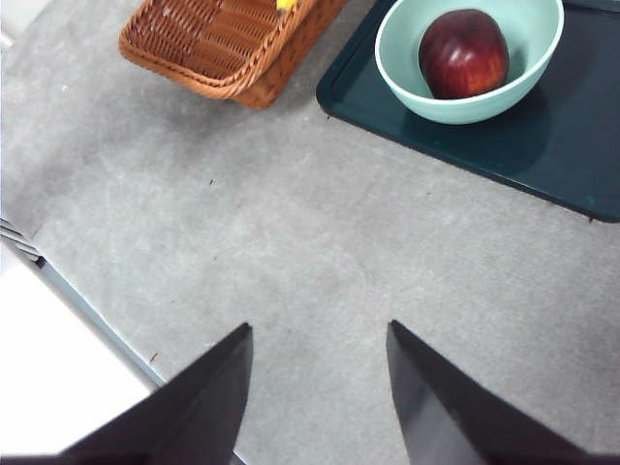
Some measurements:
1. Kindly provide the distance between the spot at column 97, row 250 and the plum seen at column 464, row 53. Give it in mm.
They're about 357 millimetres apart.
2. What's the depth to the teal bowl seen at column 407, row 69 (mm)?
Estimated at 337 millimetres.
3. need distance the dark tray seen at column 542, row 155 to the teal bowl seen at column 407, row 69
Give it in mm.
Best guess: 118 millimetres.
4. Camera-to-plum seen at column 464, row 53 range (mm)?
Somewhere near 286 millimetres.
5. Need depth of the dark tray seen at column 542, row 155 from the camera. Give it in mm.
297 millimetres or so.
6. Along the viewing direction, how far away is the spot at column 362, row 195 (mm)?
Estimated at 338 millimetres.
